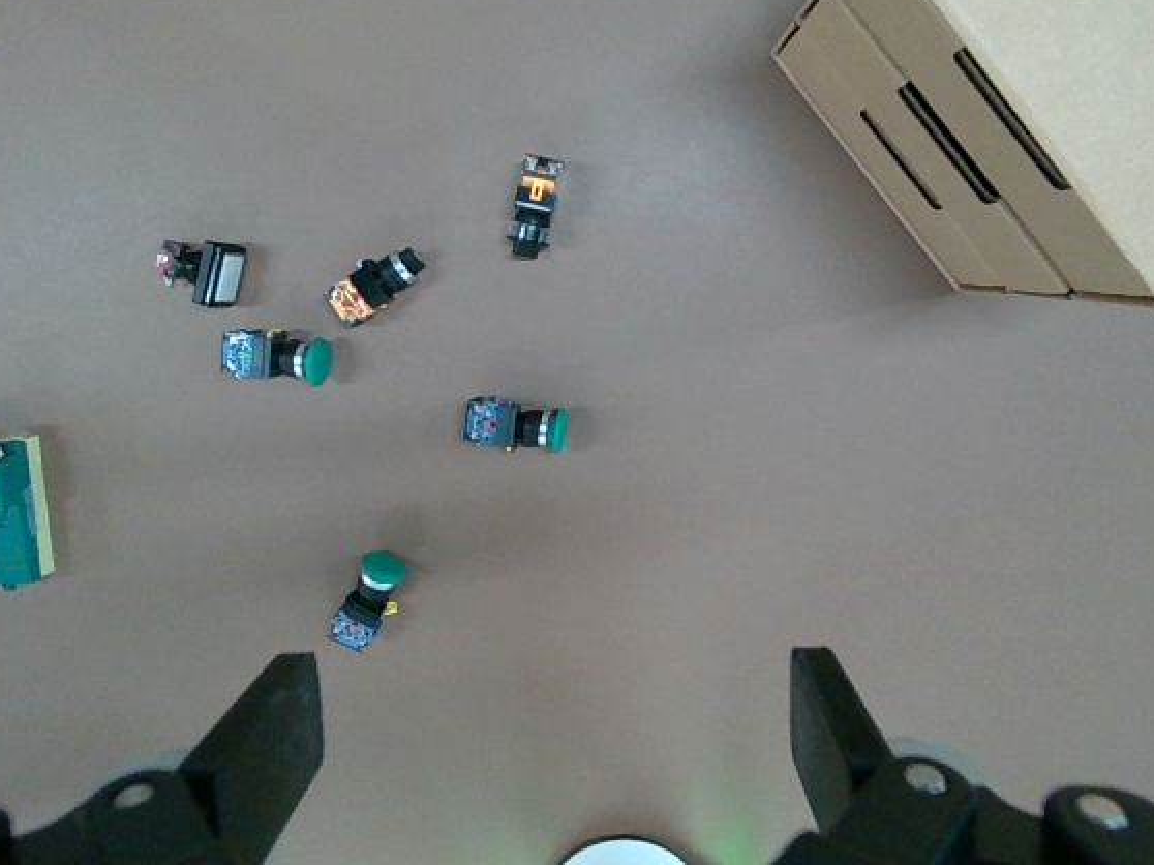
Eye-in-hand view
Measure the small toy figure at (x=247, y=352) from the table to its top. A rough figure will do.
33 mm
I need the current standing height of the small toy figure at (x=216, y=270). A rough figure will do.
33 mm
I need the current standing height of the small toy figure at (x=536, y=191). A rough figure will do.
37 mm
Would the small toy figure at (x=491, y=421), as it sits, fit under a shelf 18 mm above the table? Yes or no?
No
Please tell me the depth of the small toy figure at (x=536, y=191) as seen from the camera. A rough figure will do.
603 mm
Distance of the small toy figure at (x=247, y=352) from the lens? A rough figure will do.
626 mm
